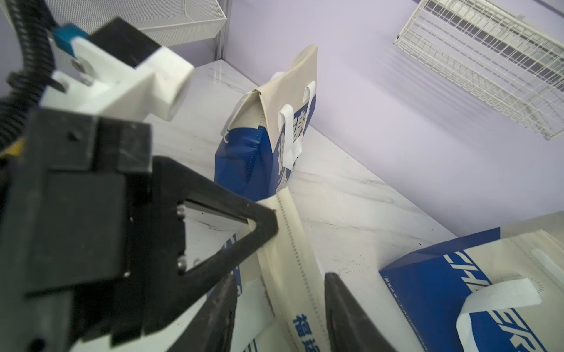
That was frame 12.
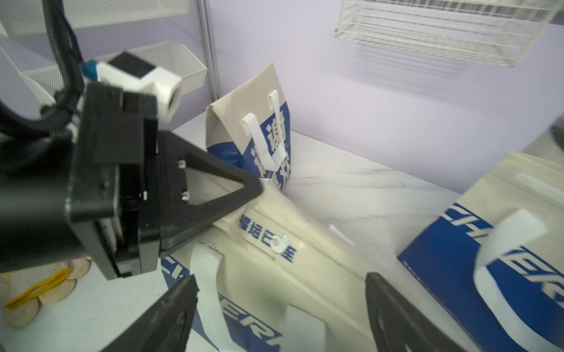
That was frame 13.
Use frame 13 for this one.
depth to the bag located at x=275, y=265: 13.7 centimeters
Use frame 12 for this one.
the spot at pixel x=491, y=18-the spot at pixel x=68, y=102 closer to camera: the spot at pixel x=68, y=102
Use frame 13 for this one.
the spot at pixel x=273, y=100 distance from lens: 36.9 centimeters
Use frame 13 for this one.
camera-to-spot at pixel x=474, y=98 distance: 43.9 centimeters
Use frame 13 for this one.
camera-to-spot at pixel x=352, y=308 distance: 12.8 centimeters
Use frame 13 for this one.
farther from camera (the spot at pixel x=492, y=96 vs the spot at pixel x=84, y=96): the spot at pixel x=492, y=96
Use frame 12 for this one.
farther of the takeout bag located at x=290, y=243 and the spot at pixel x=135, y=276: the takeout bag located at x=290, y=243
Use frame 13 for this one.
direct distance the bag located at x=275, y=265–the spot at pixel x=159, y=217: 8.0 centimeters
